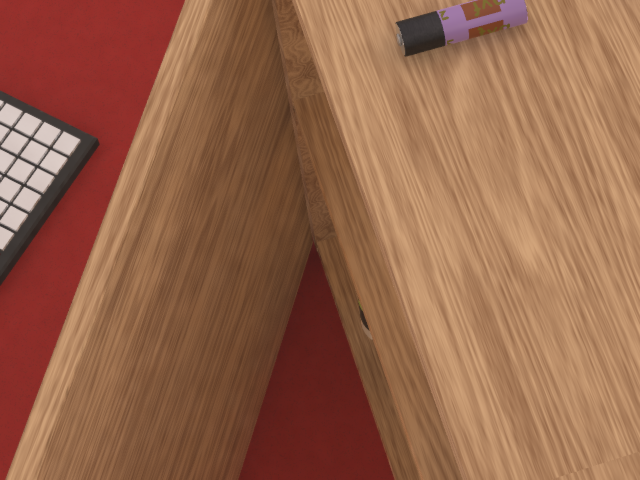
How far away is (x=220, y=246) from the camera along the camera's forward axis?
3.325 feet

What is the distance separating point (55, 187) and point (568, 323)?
64.2cm

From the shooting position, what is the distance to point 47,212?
132.5 cm

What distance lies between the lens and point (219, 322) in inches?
41.54

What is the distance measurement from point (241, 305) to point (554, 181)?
34.2 centimetres

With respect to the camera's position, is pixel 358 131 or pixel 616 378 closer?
pixel 616 378

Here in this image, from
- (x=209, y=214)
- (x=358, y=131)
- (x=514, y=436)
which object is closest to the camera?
(x=514, y=436)

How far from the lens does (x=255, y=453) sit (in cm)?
123.5

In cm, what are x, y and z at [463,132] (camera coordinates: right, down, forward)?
(7.1, -5.3, 83.1)

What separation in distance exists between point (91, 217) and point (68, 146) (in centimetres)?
6.1

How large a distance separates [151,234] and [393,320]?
21.3cm

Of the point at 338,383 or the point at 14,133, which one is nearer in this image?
the point at 338,383

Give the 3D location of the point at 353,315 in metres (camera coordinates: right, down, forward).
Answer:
(0.025, 0.057, 1.257)

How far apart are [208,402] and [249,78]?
219 millimetres

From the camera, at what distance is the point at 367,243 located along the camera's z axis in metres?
1.045

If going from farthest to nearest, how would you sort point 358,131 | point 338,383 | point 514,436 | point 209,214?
point 338,383 > point 209,214 > point 358,131 > point 514,436

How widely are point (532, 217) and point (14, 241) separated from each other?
23.94 inches

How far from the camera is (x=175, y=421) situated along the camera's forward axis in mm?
1001

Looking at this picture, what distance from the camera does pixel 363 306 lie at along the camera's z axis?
103.0 cm

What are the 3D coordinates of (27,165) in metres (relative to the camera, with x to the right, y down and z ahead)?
(-0.234, -0.060, 1.336)

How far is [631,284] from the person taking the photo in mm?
789

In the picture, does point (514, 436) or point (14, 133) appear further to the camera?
point (14, 133)

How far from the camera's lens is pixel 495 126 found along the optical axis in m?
0.831
